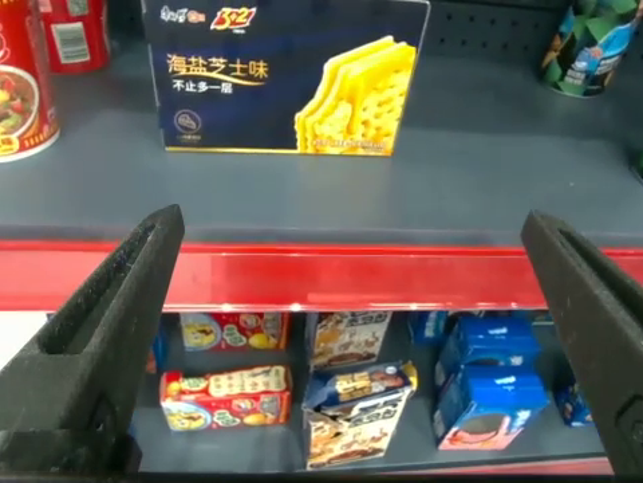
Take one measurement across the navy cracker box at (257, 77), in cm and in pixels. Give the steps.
Physical size ≈ 15.5 cm
Edges: (153, 77), (410, 77)
Apparent size = 410 - 153 = 257 px
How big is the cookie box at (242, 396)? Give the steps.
Physical size ≈ 14.7 cm
Edges: (161, 402), (289, 394)
Apparent size = √((289 - 161)² + (402 - 394)²) = 128 px
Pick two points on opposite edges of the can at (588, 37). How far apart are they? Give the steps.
Physical size ≈ 6.2 cm
Edges: (561, 23), (622, 55)
Apparent size = √((622 - 561)² + (55 - 23)²) = 69 px
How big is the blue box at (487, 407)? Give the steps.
Physical size ≈ 12.3 cm
Edges: (438, 407), (544, 407)
Apparent size = 544 - 438 = 106 px
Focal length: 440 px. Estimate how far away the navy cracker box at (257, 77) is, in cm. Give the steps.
Depth = focal length · physical size / apparent size = 440 · 15.5 / 257 = 26.5 cm
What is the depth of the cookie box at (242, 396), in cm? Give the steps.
Depth = focal length · physical size / apparent size = 440 · 14.7 / 128 = 50.5 cm
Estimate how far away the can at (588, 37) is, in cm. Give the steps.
Depth = focal length · physical size / apparent size = 440 · 6.2 / 69 = 39.5 cm
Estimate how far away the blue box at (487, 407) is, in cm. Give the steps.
Depth = focal length · physical size / apparent size = 440 · 12.3 / 106 = 51.1 cm
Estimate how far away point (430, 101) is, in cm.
38.0
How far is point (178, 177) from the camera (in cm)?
26.8
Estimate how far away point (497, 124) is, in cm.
36.6
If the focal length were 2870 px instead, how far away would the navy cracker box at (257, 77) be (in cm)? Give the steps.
Depth = focal length · physical size / apparent size = 2870 · 15.5 / 257 = 173.1 cm
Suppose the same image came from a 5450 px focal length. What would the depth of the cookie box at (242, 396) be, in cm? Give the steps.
Depth = focal length · physical size / apparent size = 5450 · 14.7 / 128 = 625.9 cm
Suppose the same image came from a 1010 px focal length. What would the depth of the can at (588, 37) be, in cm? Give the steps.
Depth = focal length · physical size / apparent size = 1010 · 6.2 / 69 = 90.8 cm
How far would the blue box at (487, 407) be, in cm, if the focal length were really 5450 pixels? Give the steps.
Depth = focal length · physical size / apparent size = 5450 · 12.3 / 106 = 632.4 cm
